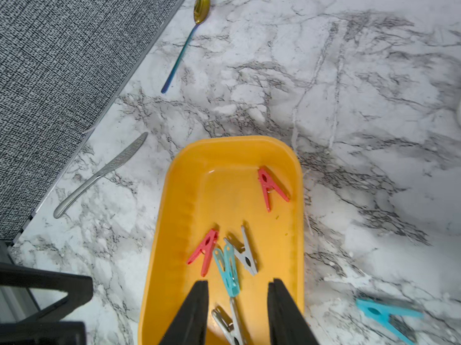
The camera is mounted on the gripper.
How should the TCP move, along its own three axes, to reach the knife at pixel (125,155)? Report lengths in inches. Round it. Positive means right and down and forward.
(-8, 2, 11)
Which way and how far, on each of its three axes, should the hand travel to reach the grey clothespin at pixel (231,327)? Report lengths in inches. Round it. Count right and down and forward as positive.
(0, 7, 3)
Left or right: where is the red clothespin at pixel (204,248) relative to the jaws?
left
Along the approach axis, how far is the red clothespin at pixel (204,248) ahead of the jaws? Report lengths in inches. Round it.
6
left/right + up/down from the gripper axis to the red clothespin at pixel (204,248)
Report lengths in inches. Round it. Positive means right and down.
(-2, 5)
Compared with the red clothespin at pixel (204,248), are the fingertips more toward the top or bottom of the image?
bottom
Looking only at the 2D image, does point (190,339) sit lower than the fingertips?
yes
